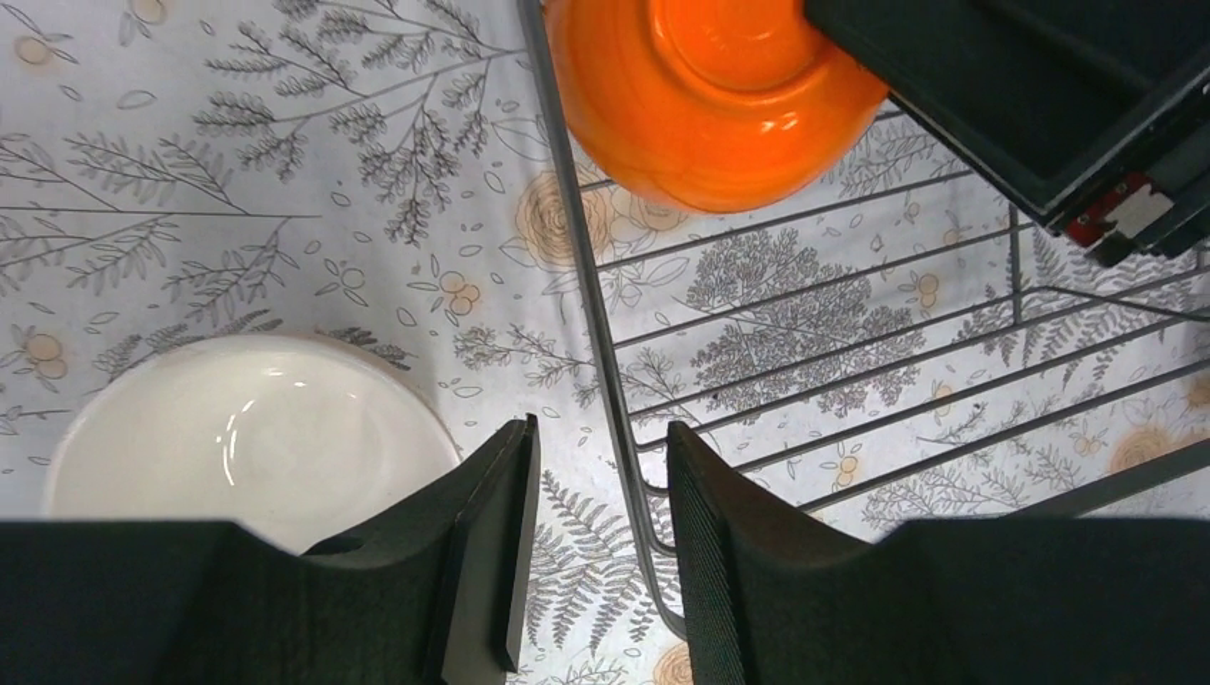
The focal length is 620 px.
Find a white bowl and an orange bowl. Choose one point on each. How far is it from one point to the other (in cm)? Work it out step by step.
White bowl: at (266, 431), depth ~ 23.7 cm
Orange bowl: at (719, 103), depth ~ 16.3 cm
Gap in the image plane ~ 19.0 cm
Depth gap = 23.7 - 16.3 = 7.4 cm
Total distance = sqrt(gap in the image plane**2 + depth gap**2) = sqrt(19.0**2 + 7.4**2) = 20.4 cm
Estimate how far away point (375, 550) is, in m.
0.07
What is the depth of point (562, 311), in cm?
25.5
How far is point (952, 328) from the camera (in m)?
0.30
